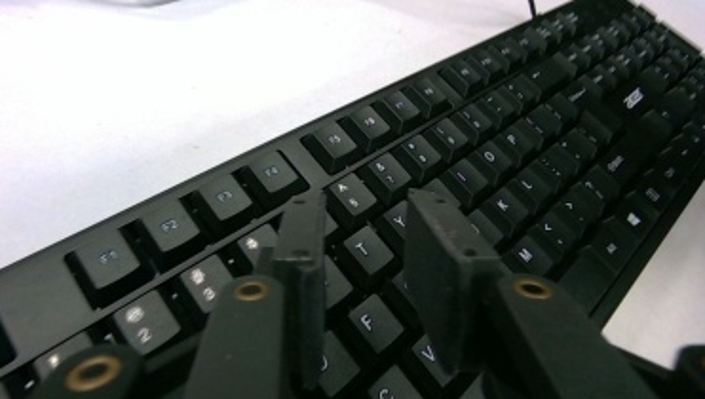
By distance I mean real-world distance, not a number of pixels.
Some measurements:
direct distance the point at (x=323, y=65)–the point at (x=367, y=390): 15.7 centimeters.
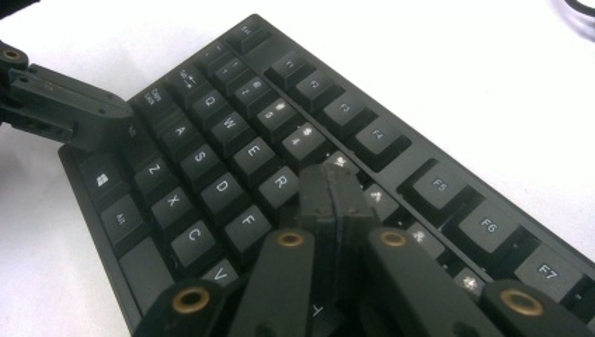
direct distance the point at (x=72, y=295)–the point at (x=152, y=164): 6.6 centimeters.
